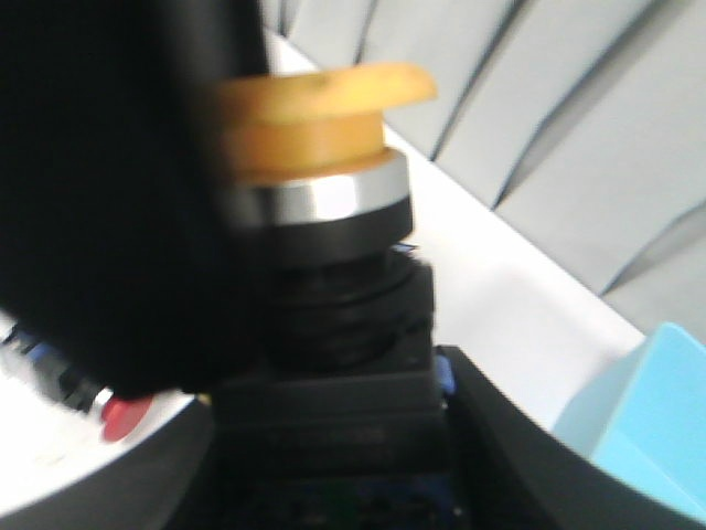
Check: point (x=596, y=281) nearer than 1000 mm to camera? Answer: yep
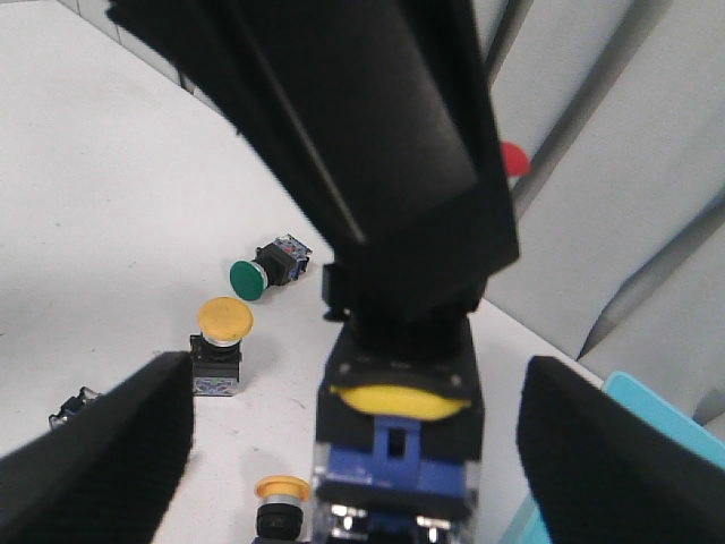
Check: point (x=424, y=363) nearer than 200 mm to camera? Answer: yep
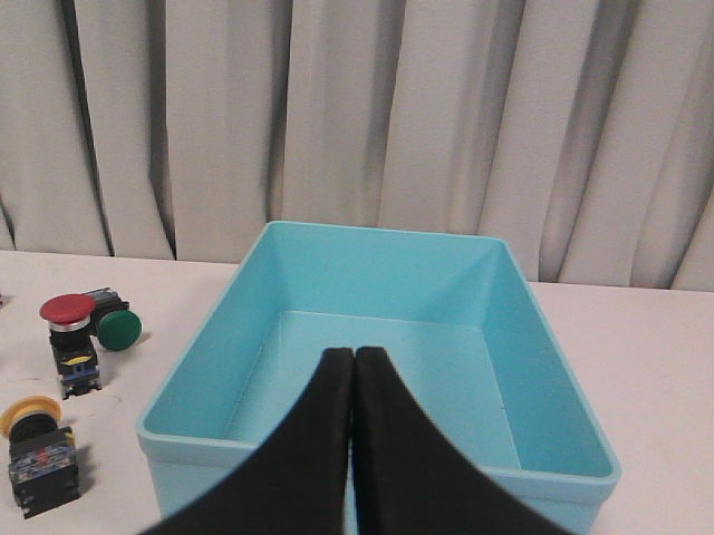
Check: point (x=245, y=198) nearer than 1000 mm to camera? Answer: yep
